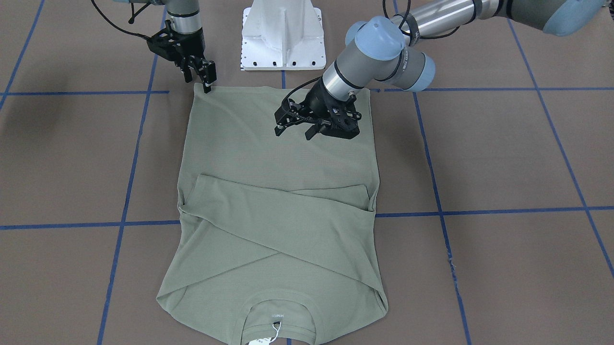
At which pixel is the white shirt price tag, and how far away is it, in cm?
(262, 340), 71.6 cm
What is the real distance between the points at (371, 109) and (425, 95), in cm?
18.3
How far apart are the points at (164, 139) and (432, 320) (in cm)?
81.9
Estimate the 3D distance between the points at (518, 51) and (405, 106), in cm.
48.1
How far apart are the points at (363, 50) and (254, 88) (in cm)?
50.1
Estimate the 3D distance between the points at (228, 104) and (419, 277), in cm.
69.2
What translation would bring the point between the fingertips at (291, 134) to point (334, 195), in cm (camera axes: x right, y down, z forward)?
10.7, 14.9, 7.2
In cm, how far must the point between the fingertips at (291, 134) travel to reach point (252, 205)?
20.5
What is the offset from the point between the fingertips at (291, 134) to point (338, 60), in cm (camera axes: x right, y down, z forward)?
9.4, -11.7, -17.3
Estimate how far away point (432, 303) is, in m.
0.760
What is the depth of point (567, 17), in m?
0.662
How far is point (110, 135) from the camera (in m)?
0.916
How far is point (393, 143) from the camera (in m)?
0.940
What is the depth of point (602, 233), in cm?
85.5
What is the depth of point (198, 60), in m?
0.868
